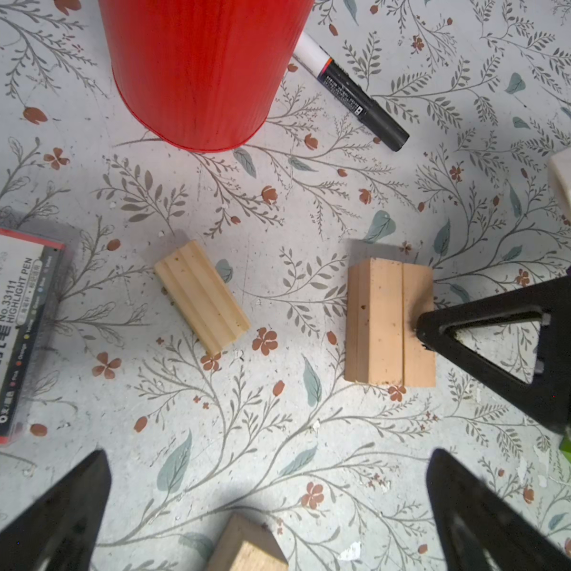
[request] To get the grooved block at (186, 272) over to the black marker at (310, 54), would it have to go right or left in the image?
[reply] right
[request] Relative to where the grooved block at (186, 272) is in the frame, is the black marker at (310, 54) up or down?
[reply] up
